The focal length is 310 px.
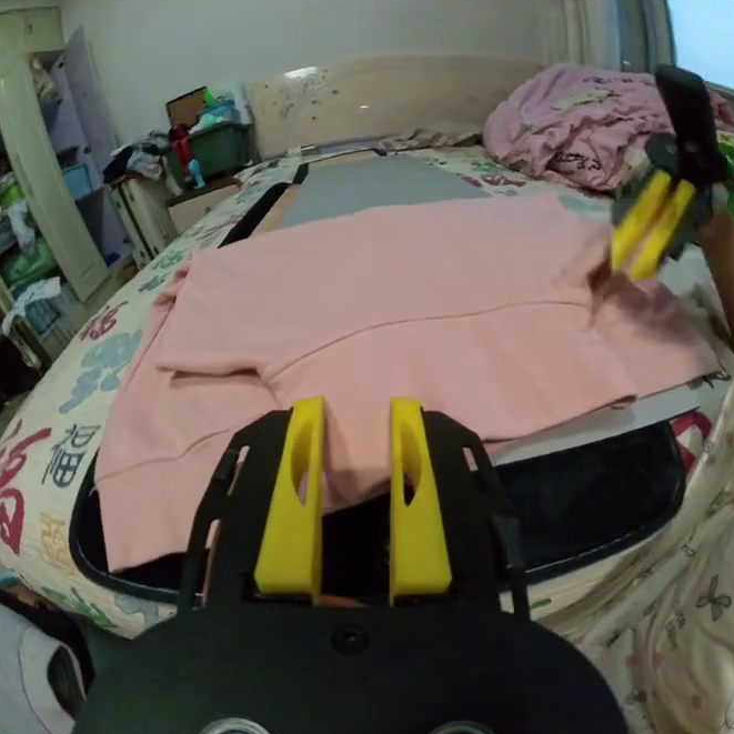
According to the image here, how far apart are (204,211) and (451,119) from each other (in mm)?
1915

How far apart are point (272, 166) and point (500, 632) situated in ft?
7.784

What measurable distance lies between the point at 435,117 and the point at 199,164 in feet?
5.774

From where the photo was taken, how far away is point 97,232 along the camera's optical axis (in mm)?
2209

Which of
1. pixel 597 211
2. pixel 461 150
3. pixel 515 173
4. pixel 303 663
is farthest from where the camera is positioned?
pixel 461 150

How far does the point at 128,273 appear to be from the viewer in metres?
2.227

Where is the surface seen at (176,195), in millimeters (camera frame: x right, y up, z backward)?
(-1455, 1356, -1954)

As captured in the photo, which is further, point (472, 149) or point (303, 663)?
point (472, 149)

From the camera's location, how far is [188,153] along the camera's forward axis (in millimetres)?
1705

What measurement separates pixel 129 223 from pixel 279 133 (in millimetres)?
1377

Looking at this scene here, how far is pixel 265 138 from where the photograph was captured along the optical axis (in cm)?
201.9

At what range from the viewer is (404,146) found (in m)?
1.565

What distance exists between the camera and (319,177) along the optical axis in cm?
120.3

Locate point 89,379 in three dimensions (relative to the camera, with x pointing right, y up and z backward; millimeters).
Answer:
(-471, -10, -403)

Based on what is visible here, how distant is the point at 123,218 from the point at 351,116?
192.7cm

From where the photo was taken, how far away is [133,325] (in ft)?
1.651

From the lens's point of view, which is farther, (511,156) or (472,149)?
(472,149)

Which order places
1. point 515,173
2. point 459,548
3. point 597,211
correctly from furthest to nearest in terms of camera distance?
point 515,173 > point 597,211 > point 459,548

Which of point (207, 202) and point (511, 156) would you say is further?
point (207, 202)

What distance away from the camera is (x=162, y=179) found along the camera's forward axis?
73.42 inches

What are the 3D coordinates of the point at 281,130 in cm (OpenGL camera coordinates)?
(-63.8, 184.5, -198.3)

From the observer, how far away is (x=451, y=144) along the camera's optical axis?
5.057ft

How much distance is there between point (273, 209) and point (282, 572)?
3.277 ft
